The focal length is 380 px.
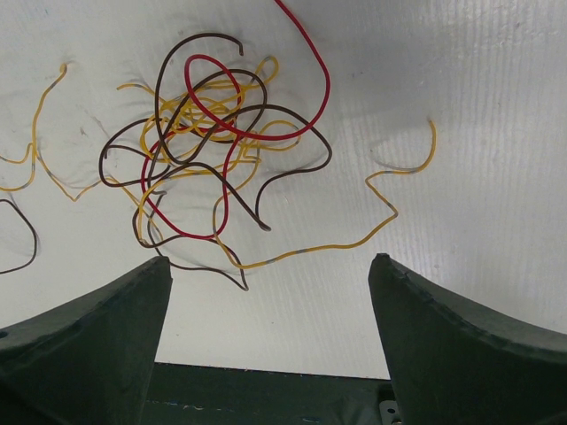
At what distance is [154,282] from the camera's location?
0.407ft

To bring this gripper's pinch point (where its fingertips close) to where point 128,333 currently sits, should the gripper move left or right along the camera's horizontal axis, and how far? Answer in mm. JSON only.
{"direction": "left", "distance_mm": 37}

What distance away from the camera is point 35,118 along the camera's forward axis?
0.250 metres

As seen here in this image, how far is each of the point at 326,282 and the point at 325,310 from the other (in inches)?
1.06

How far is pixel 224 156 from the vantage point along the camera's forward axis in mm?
233

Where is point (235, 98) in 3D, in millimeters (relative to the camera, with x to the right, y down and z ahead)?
(-27, -64, 212)

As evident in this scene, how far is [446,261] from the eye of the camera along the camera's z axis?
0.235m

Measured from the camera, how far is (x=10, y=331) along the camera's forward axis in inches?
2.88

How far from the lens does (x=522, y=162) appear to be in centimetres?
19.4

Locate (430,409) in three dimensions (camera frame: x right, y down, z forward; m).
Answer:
(0.036, 0.048, 0.093)

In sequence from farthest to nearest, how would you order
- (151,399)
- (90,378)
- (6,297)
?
(151,399), (6,297), (90,378)

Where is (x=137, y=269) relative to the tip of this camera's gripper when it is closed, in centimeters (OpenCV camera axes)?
(-4.2, 0.1, -2.8)

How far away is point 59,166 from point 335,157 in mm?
197

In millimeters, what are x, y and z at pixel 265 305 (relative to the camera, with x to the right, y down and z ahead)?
(-14, 71, 294)

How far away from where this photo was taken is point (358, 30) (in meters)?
0.181

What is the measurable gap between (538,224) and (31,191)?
34.5 cm

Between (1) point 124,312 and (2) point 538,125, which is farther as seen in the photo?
(2) point 538,125

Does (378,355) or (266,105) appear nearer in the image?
(266,105)

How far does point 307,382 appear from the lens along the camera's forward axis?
0.335m

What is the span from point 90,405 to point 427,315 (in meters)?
0.080

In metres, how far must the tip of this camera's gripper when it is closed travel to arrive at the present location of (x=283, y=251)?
0.113

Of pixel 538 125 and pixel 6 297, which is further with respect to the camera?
pixel 6 297

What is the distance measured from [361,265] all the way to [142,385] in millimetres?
169

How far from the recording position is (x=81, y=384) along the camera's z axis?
0.077 meters

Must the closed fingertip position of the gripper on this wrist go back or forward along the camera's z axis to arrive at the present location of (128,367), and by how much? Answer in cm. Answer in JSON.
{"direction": "back", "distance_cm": 4.7}

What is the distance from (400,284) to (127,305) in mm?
78

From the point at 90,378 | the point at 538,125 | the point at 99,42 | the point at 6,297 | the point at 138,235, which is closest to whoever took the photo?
the point at 90,378
